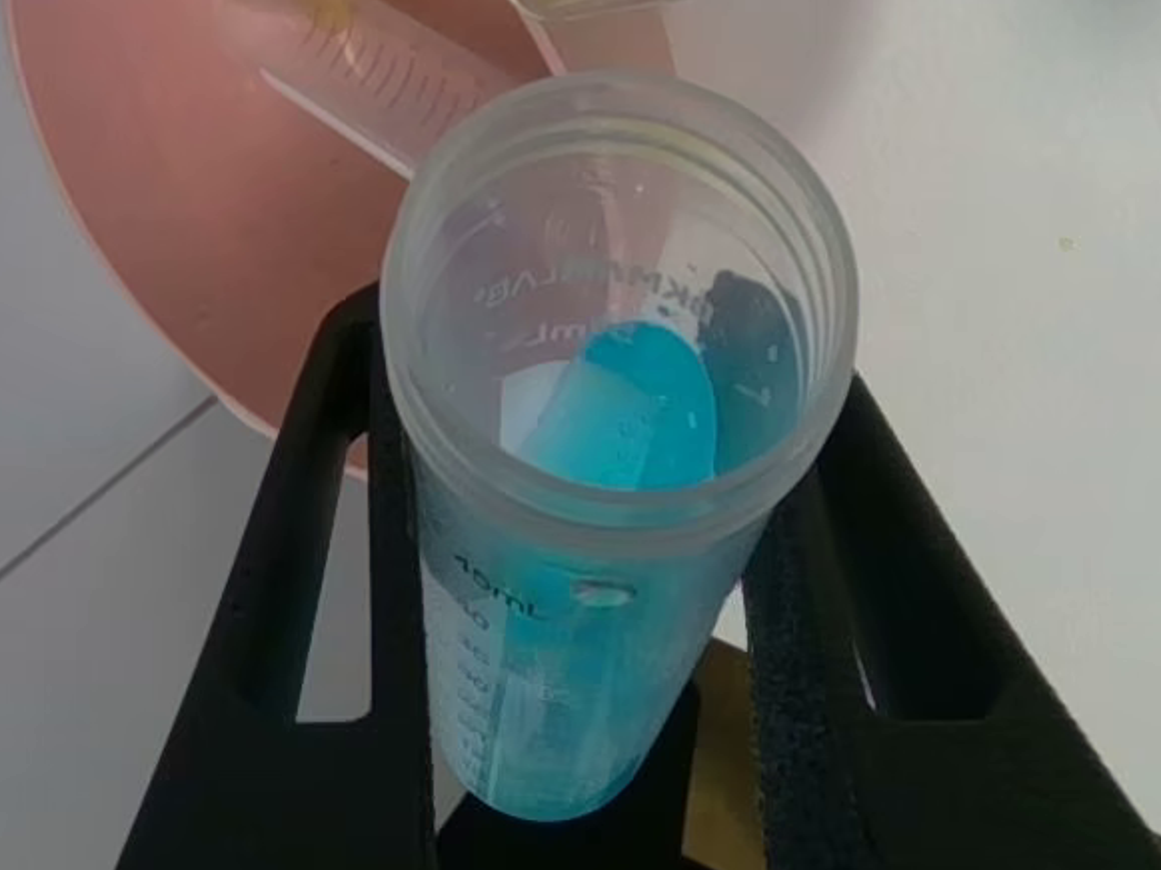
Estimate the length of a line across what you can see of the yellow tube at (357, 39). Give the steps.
Physical span ≈ 2.8 cm
Edges: (308, 111), (385, 1)
Span in pixels = √((385 - 308)² + (111 - 1)²) = 134 px
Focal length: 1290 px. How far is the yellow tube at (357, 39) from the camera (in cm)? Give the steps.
Depth = focal length × physical span / span in pixels = 1290 × 2.8 / 134 = 27.0 cm
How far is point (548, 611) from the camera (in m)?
0.106
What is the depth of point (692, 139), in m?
0.101
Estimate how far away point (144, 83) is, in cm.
29.7
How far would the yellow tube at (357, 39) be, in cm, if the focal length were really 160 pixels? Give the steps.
Depth = focal length × physical span / span in pixels = 160 × 2.8 / 134 = 3.3 cm
